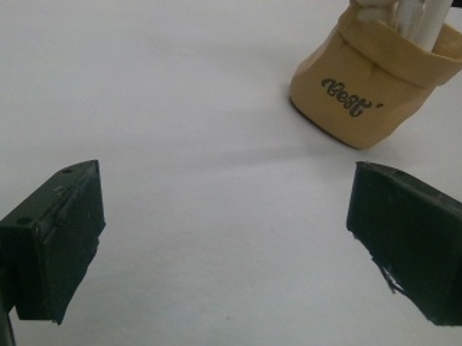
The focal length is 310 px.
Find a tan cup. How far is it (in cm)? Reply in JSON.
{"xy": [365, 80], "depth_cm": 19.0}
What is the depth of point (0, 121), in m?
0.166
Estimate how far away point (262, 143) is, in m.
0.207
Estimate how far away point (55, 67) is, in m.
0.203
